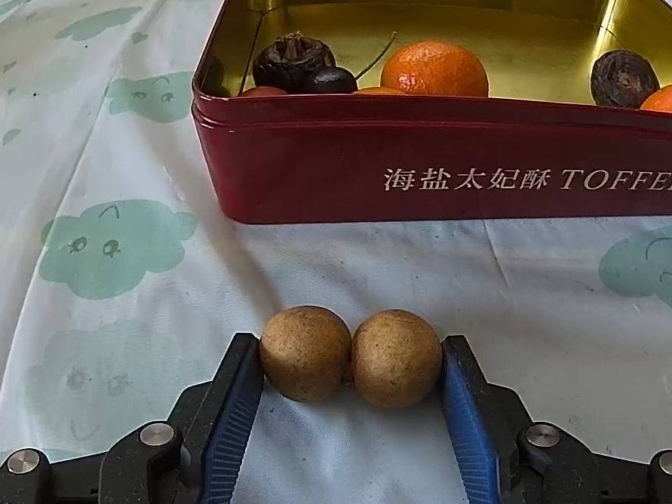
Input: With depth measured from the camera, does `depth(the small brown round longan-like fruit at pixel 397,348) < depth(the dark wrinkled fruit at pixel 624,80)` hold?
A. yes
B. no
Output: A. yes
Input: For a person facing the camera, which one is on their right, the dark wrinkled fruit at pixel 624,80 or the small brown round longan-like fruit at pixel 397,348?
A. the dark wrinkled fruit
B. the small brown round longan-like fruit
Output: B. the small brown round longan-like fruit
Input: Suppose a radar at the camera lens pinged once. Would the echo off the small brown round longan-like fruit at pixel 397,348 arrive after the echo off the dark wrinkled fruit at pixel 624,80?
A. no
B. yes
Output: A. no
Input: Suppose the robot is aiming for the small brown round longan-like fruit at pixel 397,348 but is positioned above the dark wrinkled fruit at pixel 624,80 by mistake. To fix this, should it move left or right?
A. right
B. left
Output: B. left
